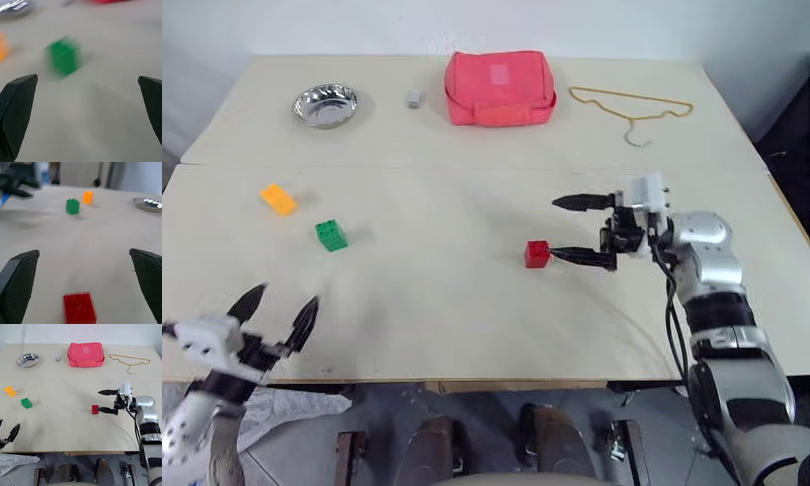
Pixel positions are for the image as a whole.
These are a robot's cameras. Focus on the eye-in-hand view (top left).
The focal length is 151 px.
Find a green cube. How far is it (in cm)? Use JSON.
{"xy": [63, 55], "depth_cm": 18.8}
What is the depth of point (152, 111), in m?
0.087
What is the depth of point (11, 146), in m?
0.063
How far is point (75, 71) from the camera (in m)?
0.194
